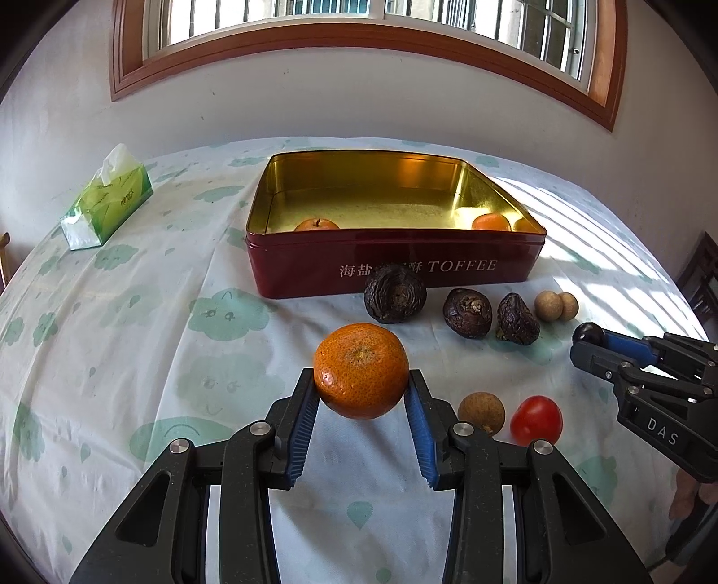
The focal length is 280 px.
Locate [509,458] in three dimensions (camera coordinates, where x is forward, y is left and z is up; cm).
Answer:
(6.6, -4.6, -4.7)

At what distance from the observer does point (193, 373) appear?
139 millimetres

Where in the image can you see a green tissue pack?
(107, 200)

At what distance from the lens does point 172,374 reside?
0.446 feet

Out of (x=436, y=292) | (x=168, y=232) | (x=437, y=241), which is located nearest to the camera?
(x=437, y=241)

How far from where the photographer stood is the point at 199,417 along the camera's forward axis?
0.12 meters

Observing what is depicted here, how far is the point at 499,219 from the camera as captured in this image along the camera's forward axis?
22.7 cm

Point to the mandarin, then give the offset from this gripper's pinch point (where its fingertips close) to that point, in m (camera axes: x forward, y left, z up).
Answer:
[361, 370], offset (-0.029, -0.001, 0.010)

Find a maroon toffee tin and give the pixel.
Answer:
(395, 245)

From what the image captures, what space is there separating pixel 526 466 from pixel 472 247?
0.15 metres

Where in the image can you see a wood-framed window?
(359, 40)

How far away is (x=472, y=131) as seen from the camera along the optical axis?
56.7cm

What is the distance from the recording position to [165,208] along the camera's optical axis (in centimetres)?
27.7

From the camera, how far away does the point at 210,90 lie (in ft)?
1.51

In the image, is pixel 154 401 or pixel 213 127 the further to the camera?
pixel 213 127

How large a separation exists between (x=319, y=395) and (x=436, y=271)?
0.409ft

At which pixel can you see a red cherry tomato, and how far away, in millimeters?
(536, 420), 108 millimeters

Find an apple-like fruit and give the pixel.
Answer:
(316, 224)

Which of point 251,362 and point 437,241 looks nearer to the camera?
point 251,362

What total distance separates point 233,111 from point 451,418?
759mm

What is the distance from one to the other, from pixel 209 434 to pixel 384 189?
12.02 inches

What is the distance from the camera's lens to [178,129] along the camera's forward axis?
0.52 metres

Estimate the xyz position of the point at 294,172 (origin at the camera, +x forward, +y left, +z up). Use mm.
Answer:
(282, 75, 149)
